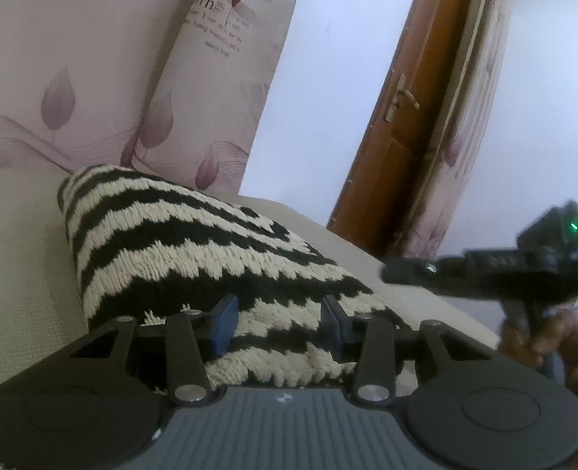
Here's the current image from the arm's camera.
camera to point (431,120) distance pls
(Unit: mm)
Around 1210 mm.
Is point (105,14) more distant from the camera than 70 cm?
nope
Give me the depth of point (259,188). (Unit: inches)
The depth is 27.7 in.
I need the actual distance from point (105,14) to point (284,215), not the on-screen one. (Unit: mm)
Roughly 507 mm in a straight line.
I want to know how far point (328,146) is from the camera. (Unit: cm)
Somewhere near 81.2 cm.
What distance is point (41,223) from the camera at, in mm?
228 mm or so.
